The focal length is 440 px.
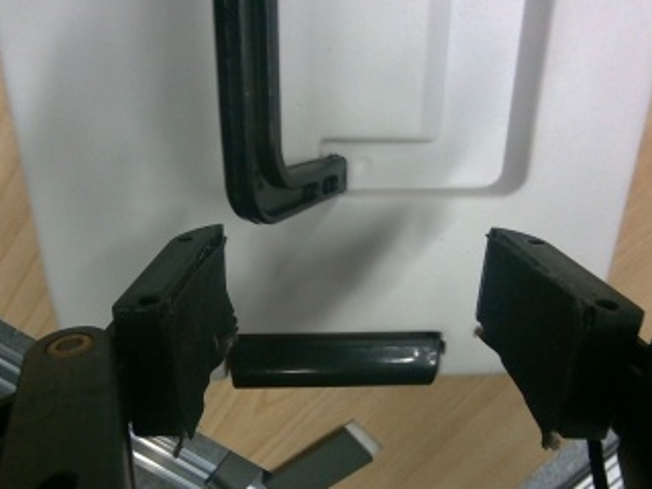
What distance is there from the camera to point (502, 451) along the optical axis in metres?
0.191

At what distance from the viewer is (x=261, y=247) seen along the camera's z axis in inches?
5.15

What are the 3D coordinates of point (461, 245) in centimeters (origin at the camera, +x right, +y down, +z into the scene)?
(4.1, 0.0, 13.4)

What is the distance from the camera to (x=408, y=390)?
0.178m

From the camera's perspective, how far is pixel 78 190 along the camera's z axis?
122 mm

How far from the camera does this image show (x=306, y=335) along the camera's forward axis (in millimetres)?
140

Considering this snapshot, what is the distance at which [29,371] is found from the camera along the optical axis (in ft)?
0.204

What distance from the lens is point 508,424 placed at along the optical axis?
186 millimetres

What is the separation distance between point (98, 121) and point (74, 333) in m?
0.069

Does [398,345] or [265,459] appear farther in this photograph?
[265,459]

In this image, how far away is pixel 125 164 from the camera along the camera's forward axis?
0.120m

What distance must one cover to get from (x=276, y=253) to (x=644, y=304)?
0.145 m

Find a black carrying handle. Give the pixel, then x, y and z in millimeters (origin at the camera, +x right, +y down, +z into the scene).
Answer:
(253, 123), at (-14, -23, 82)

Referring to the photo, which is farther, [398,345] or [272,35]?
[398,345]

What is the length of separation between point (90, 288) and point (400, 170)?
0.325ft

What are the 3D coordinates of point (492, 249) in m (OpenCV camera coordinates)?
(0.036, 0.001, 0.096)

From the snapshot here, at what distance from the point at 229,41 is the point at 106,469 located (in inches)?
2.59

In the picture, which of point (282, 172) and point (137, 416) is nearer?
point (137, 416)
